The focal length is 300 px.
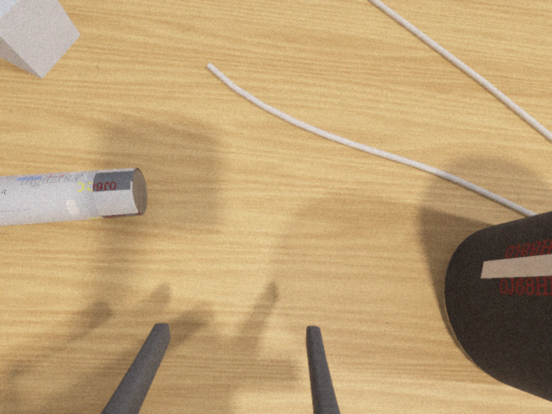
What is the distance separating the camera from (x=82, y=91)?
0.155 m

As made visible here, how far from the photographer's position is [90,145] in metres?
0.148

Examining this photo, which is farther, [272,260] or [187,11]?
[187,11]

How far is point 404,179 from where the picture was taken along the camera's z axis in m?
0.159

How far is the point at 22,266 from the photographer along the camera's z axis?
0.431 feet

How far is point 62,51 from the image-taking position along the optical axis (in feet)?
0.517

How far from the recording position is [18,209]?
119 mm

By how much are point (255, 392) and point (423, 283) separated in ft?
0.300

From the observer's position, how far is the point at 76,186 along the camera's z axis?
0.121m

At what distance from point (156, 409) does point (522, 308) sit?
140 millimetres

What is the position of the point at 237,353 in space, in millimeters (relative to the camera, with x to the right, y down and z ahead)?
(-16, 63, 131)

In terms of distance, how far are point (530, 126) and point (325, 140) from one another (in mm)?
121

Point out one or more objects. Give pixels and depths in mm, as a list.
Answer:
- battery (72, 196): 121 mm
- cube (34, 34): 141 mm

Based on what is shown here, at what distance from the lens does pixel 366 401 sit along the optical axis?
0.131m

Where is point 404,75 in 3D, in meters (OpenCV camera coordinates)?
(0.074, -0.076, 0.176)

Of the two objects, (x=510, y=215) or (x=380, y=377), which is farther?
(x=510, y=215)

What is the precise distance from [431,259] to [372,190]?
4.4 centimetres
